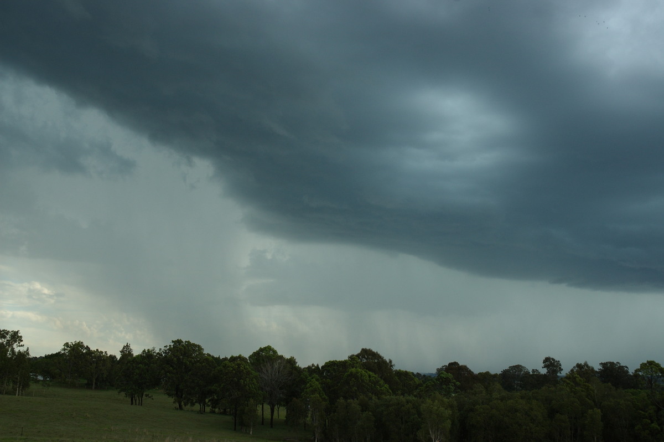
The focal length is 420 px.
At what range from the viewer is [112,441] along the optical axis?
53.6 meters

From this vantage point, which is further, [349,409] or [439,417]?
[349,409]

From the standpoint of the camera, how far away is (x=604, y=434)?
226 ft

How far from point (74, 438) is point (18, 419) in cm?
2423

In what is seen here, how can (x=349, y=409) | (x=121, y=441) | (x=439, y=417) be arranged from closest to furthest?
(x=121, y=441), (x=439, y=417), (x=349, y=409)

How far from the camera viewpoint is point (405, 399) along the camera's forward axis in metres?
73.8

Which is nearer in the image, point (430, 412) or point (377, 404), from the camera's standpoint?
point (430, 412)

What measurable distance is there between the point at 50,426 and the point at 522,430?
71.8 metres

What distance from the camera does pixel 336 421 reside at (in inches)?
3041

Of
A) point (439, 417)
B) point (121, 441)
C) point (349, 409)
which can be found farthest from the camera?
point (349, 409)

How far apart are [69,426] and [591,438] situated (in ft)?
271

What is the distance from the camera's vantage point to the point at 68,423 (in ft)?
227

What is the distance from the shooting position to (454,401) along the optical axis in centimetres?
7388

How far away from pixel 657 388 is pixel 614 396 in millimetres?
7844

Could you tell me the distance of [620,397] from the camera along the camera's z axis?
73812 millimetres

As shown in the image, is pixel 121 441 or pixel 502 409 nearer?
pixel 121 441

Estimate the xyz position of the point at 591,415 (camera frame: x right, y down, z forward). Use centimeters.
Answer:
(4055, 3043, 6631)

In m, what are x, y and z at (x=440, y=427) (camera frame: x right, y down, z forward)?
(16.13, 30.59, 62.91)

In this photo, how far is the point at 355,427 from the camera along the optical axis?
72875 millimetres

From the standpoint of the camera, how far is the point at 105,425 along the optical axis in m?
72.1

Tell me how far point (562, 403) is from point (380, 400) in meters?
30.4

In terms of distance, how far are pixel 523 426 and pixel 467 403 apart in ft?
39.0

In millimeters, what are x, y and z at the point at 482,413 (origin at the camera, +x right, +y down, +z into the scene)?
(24187, 30844, 68000)
